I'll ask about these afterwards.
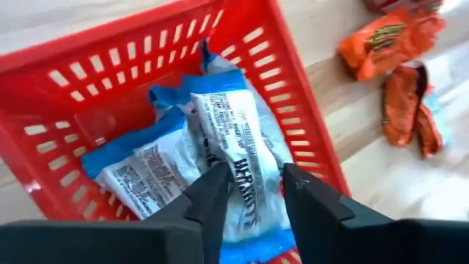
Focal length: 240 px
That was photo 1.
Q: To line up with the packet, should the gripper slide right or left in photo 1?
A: left
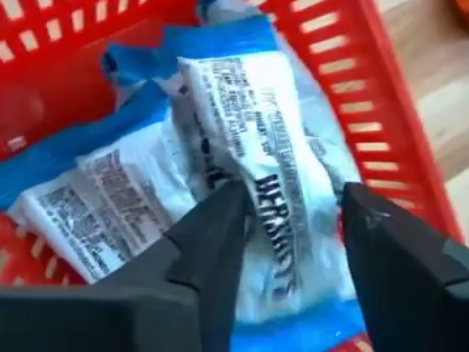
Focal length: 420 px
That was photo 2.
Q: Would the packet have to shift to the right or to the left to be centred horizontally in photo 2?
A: right
